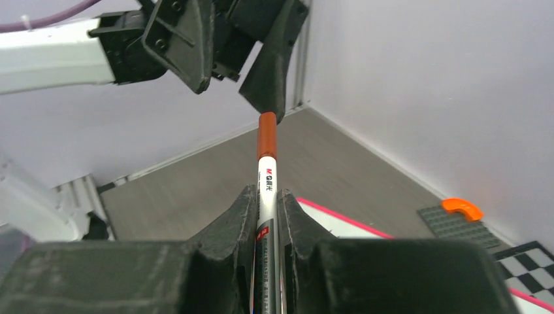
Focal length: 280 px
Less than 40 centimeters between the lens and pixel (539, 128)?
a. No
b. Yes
a.
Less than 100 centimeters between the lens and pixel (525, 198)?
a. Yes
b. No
a.
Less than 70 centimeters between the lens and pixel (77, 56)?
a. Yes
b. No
a.
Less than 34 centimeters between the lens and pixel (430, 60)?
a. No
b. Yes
a.
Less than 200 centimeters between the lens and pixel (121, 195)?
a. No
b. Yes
b.
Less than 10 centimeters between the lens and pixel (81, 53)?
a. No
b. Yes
a.
